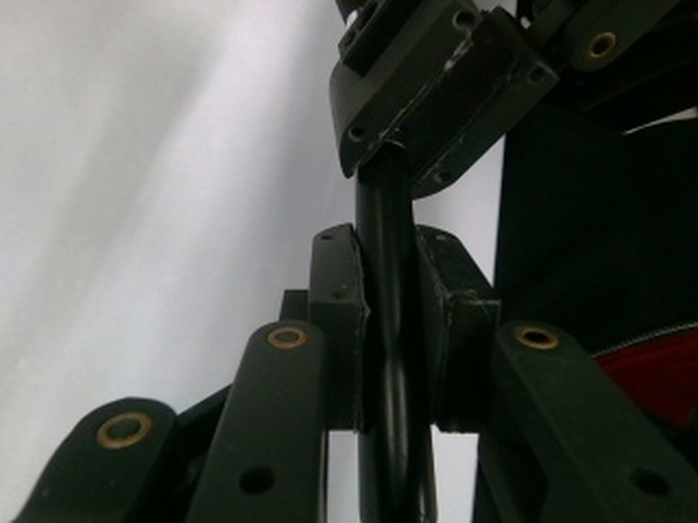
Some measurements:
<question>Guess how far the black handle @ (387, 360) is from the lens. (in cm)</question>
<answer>8.6 centimeters</answer>
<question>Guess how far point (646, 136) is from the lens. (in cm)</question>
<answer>30.5 centimeters</answer>
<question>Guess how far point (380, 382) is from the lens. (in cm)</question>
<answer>8.5 centimeters</answer>
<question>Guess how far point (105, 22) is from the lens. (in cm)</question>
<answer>15.4 centimeters</answer>
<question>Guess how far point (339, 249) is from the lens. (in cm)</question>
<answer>9.8 centimeters</answer>
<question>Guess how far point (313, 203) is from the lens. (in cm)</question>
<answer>18.8 centimeters</answer>
